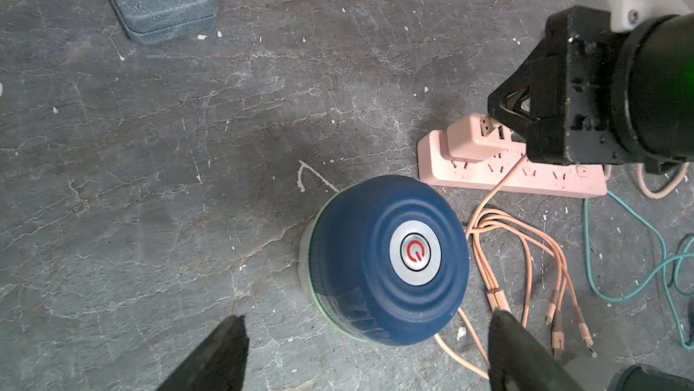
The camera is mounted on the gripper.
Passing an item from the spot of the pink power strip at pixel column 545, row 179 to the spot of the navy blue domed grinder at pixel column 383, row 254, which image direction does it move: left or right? left
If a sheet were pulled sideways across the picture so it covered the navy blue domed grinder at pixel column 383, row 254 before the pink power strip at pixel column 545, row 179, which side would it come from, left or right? left
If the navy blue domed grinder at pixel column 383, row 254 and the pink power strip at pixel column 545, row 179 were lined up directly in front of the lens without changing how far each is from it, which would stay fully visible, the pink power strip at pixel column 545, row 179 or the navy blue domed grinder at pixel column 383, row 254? the navy blue domed grinder
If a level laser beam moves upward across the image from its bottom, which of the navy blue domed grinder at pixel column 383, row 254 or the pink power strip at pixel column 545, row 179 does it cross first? the navy blue domed grinder
